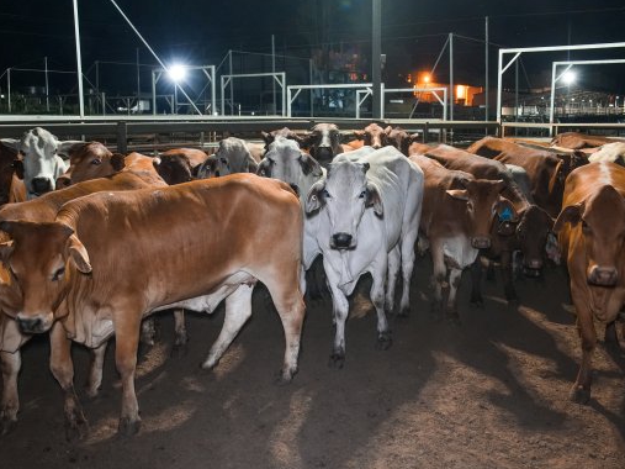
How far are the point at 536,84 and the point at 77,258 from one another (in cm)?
4071

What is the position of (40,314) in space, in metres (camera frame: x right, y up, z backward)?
(-1.62, -0.47, -3.85)

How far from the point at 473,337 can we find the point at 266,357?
2.16 meters

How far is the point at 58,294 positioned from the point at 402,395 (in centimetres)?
273

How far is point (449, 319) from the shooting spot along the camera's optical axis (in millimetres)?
6883

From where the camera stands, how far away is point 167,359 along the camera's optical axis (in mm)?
5931

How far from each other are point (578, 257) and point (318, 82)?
21.7 m

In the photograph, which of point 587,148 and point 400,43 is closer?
point 587,148

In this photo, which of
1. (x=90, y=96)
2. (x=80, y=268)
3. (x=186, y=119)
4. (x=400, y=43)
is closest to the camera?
(x=80, y=268)

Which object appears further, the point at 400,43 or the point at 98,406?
the point at 400,43

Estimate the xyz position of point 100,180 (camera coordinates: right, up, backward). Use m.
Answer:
(-1.85, 0.47, -5.61)

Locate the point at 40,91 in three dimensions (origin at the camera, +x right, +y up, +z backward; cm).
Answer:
(-1104, 580, -2616)

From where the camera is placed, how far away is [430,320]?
6997 millimetres

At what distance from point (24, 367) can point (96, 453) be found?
1.87 meters

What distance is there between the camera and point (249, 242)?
4.96 m

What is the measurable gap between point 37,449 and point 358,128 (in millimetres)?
10190

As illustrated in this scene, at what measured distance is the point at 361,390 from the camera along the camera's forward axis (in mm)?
5235

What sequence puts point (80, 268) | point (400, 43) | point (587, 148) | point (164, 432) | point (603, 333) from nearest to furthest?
point (80, 268) → point (164, 432) → point (603, 333) → point (587, 148) → point (400, 43)

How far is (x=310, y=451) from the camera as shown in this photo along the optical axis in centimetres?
431

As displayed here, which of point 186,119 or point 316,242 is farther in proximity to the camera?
point 186,119

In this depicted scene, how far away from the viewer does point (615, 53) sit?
127 ft

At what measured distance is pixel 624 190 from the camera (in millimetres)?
5720

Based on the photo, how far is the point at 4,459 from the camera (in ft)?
14.0
